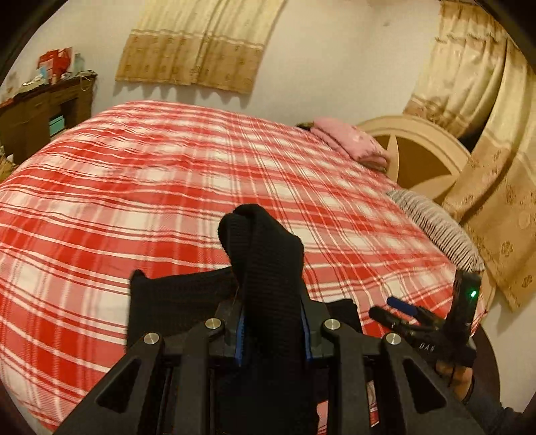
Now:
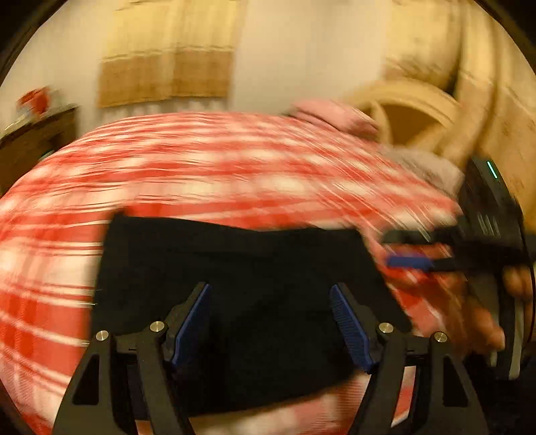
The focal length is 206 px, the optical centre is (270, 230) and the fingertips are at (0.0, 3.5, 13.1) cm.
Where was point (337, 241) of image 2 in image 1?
[338, 312]
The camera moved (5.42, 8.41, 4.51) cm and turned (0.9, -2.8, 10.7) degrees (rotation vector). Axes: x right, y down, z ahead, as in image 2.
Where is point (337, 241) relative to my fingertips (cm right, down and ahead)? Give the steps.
Same point in image 1: (338, 312)
Lens distortion: too large to triangulate
Depth by eye ≈ 23.5 cm
Right of the camera ≈ 8.0 cm
Down from the camera ≈ 1.3 cm
Offset = (right, down, depth) - fingertips = (8.0, 1.3, 23.5) - (0.0, 3.5, 13.1) = (8.0, -2.2, 10.4) cm
Between the fingers? no
